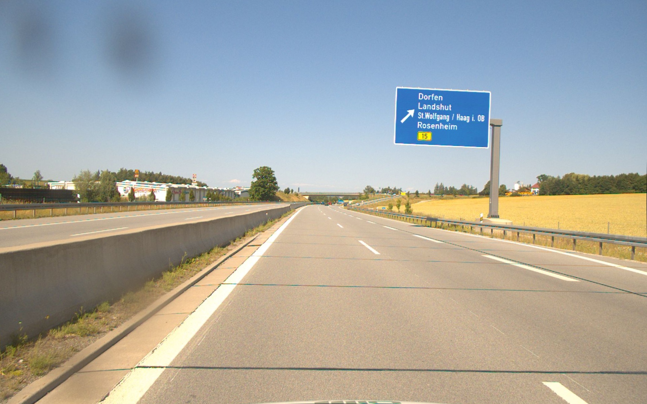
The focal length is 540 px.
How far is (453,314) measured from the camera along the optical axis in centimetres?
767

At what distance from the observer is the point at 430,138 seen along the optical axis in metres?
39.8

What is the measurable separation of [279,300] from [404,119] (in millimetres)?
32670

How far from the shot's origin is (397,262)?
47.5ft

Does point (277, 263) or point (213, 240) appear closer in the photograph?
point (277, 263)

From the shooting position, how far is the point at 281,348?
19.0ft

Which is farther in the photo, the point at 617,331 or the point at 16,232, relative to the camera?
the point at 16,232

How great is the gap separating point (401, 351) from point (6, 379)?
3.58 meters

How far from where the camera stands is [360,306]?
8.03m

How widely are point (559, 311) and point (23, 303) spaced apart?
7071 millimetres

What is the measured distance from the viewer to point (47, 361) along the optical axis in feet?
15.7

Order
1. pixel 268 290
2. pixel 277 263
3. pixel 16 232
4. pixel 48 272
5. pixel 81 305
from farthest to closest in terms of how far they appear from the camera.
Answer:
pixel 16 232, pixel 277 263, pixel 268 290, pixel 81 305, pixel 48 272

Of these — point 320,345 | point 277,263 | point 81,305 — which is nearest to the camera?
point 320,345

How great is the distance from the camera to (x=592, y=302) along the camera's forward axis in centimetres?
899

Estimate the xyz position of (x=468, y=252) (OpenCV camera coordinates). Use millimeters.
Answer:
(4734, 1743, 18425)

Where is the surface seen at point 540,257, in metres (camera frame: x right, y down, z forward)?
(6.64, 1.77, 17.08)

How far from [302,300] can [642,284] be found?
24.7 feet

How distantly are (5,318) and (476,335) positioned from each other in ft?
16.4

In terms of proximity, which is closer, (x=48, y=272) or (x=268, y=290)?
(x=48, y=272)

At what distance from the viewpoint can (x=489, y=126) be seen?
40.0 metres

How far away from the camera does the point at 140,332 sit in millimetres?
6463

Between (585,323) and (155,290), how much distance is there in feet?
21.1

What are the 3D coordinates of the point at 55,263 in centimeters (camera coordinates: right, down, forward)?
(-325, 74, 648)
